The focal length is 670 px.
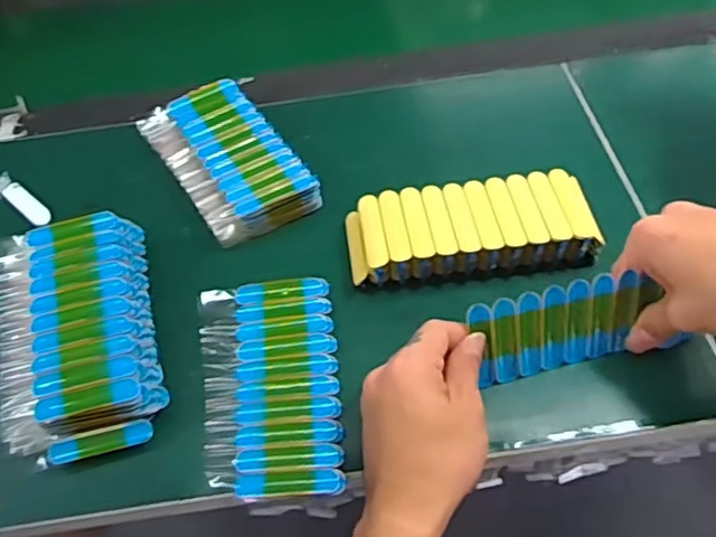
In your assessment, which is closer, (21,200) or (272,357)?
(272,357)

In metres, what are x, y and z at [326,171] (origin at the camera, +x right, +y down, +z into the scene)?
(-0.026, -0.079, 0.547)

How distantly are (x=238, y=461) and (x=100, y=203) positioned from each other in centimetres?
27.0

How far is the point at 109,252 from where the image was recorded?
1.510 ft

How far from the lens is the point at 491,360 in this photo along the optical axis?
420 millimetres

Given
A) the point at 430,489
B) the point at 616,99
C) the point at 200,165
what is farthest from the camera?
the point at 616,99

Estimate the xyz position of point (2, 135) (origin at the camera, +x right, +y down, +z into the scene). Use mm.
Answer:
(-322, -120, 598)

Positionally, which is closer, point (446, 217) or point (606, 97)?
point (446, 217)

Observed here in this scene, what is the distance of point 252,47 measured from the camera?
5.001ft

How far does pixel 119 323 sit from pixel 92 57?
1.038 metres

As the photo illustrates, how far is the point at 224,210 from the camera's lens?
504mm

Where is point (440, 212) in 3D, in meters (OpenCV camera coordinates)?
(0.057, -0.040, 0.476)

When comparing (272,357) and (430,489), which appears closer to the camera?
(430,489)

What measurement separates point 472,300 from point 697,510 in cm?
90.2

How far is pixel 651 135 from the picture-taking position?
0.567m

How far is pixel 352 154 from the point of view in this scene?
1.830 feet

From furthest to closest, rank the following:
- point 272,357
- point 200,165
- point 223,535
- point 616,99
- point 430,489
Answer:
point 223,535 → point 616,99 → point 200,165 → point 272,357 → point 430,489

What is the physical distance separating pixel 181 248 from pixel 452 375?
245 millimetres

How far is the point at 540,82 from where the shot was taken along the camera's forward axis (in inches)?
24.00

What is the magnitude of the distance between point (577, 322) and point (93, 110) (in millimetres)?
503

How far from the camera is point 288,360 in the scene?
0.445 meters

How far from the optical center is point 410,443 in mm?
359

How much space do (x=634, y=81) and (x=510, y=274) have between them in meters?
0.246
